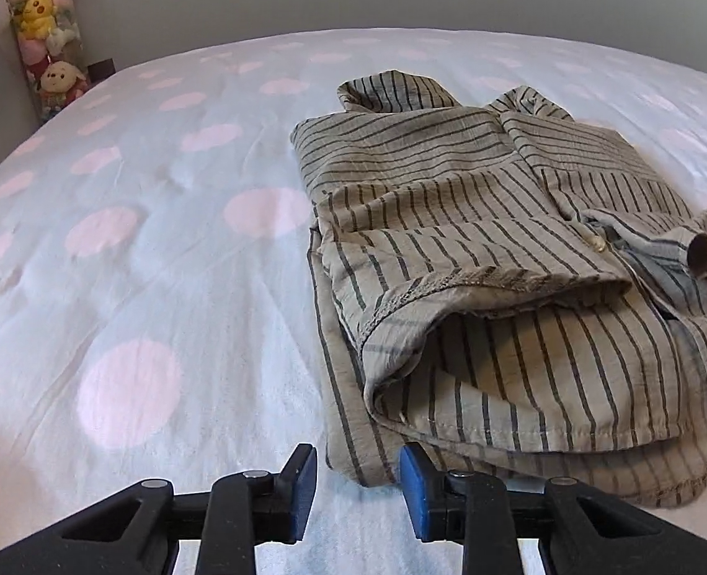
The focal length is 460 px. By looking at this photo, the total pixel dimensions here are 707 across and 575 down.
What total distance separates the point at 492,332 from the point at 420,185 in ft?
0.484

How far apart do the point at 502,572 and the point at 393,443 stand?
0.124 m

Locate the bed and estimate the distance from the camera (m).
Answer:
(142, 253), 0.330 m

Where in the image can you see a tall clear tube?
(43,42)

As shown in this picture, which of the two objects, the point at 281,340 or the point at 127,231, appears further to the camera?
the point at 127,231

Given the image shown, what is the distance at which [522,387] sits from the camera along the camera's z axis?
184mm

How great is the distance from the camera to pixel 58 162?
0.508 meters

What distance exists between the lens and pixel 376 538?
0.167 metres

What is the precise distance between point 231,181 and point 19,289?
210 mm

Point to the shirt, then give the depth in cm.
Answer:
(514, 278), 19.5 cm

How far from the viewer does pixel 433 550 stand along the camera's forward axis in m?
0.160

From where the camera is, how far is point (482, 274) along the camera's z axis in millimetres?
197

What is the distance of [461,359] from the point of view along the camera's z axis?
7.66 inches

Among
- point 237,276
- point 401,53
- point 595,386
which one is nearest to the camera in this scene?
point 595,386

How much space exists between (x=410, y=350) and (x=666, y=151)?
0.519m

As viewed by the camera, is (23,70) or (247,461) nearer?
(247,461)

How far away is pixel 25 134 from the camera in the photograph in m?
1.399

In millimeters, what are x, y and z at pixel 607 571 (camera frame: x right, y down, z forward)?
(39, 42, 53)

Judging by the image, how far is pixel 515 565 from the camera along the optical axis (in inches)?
2.35

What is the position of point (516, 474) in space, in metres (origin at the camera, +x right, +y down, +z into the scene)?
(0.069, 0.078, 0.176)
